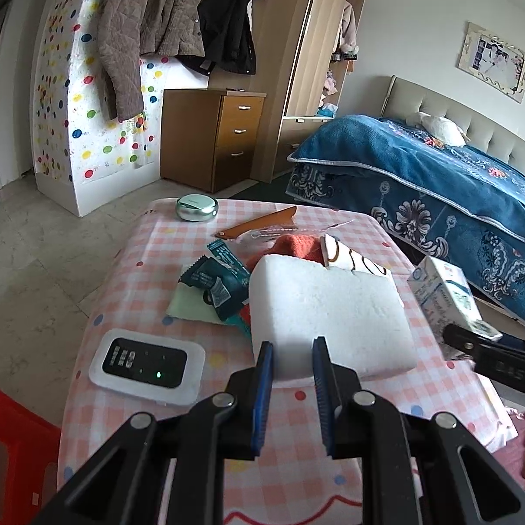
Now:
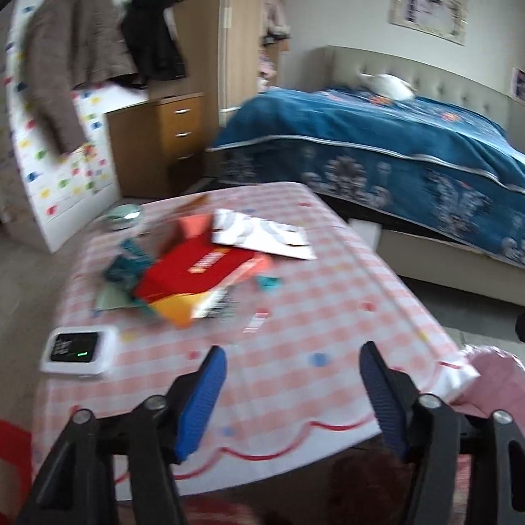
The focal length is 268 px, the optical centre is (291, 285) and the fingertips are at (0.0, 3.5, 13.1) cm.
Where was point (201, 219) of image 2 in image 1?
[308, 241]
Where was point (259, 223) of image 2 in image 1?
[360, 259]
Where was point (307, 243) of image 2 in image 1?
[395, 288]
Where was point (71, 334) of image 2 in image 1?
[140, 344]
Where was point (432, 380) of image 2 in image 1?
[494, 436]
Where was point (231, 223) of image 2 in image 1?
[338, 253]
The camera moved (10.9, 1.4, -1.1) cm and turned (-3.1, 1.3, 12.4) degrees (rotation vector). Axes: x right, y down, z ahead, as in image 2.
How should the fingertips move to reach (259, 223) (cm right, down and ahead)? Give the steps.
In image 1: (360, 259)
Lens distortion: small
With the camera's turn undone = (360, 259) rotated by (3.1, -1.3, -12.4) degrees = (345, 231)
Disparity in x = 345 - 259 = 86 px
Pixels from centre = 345 - 291 = 54 px
Depth = (focal length * move right - pixels from centre * move ahead) / disparity = (268 * 10.9 - 54 * (-1.1)) / 86 = (2921.2 - (-59.4)) / 86 = 2980.6 / 86 = 34.7 cm
Right of the camera ~ -4.3 cm
Down from the camera ~ -8.3 cm
Offset = (right, down, depth) - fingertips = (-4.3, -8.3, 34.7) - (0.0, 3.5, 13.1) = (-4.3, -11.8, 21.6) cm
Would the fingertips close on that exact spot? no
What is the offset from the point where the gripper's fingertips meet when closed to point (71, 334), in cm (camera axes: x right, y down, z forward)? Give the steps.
In image 1: (140, 344)
Lens distortion: too large to triangulate
Estimated depth ~ 20.3 cm
Right of the camera ~ -22.7 cm
Down from the camera ~ 5.0 cm
Offset = (right, down, depth) - fingertips = (-22.7, 5.0, 20.3) - (0.0, 3.5, 13.1) = (-22.7, 1.5, 7.2) cm
Would the fingertips close on that exact spot? no
